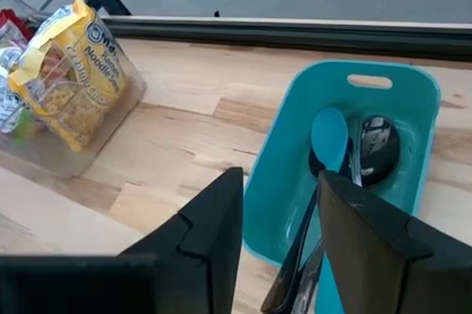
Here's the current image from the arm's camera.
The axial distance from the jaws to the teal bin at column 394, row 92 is one hundred sixty-nine millimetres.
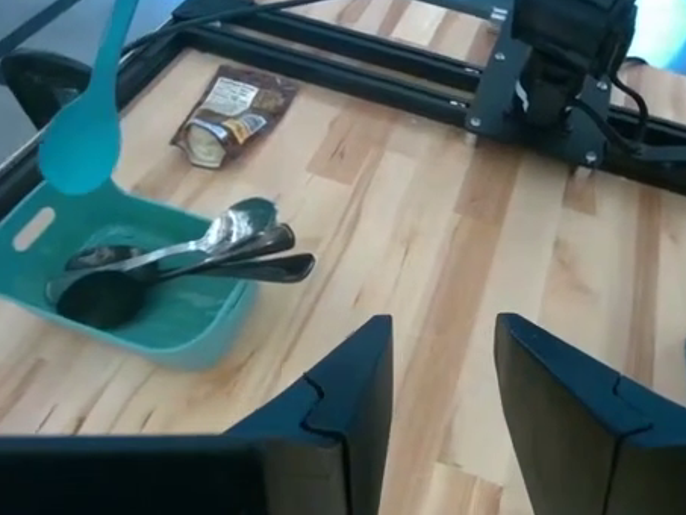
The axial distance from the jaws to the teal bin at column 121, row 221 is two hundred fifty-four millimetres.
